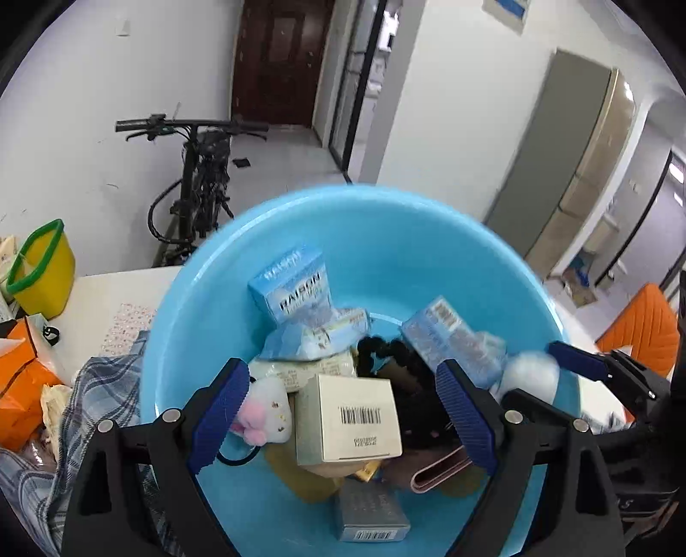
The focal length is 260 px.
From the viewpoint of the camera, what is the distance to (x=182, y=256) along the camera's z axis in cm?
77.0

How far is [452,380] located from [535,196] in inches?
70.32

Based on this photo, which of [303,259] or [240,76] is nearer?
[303,259]

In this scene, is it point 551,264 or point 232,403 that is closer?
point 232,403

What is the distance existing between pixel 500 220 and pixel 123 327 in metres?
2.045

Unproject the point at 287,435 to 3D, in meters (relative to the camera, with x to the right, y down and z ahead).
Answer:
(-0.034, 0.089, 0.141)

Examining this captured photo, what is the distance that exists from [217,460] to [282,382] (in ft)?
0.208

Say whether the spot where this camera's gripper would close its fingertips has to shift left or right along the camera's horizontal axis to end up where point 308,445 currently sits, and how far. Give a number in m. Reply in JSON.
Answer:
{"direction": "left", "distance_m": 0.019}

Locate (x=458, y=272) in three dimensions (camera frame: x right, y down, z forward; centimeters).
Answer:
(10.8, -1.6, 22.7)

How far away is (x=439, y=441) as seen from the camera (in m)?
0.153

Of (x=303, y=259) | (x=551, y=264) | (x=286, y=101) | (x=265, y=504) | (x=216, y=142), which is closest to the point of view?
(x=265, y=504)

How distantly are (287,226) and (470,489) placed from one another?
252 millimetres

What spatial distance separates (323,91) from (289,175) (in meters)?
1.718

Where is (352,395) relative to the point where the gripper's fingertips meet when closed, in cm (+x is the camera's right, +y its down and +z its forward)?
(0.6, 2.5, 1.0)

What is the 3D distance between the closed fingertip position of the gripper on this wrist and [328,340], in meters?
0.046

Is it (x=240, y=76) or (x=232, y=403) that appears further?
(x=240, y=76)

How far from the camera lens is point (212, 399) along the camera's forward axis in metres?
0.079

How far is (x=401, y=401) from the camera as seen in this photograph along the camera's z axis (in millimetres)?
166

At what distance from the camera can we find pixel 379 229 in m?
0.218

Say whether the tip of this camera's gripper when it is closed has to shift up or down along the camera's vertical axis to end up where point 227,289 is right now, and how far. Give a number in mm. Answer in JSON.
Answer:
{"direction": "up", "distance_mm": 35}

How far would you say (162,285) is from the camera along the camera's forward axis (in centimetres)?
28.9

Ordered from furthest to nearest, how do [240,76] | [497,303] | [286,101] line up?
[286,101] > [240,76] > [497,303]

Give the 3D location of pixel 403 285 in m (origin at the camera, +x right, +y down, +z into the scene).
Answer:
(0.060, -0.004, 0.256)

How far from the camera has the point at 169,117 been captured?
41.85 inches

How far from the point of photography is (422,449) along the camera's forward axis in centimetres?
16.0

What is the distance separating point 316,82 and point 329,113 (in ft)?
2.906

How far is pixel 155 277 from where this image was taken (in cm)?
29.3
